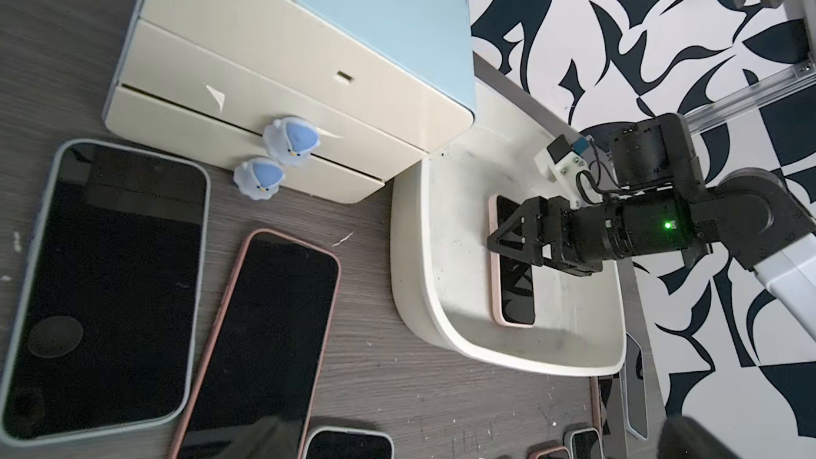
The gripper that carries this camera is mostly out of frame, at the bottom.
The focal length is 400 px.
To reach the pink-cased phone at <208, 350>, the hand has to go left.
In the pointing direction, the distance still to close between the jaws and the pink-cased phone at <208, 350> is 12.4 cm.
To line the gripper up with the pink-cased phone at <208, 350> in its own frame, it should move 16.2 cm left and 9.2 cm down.
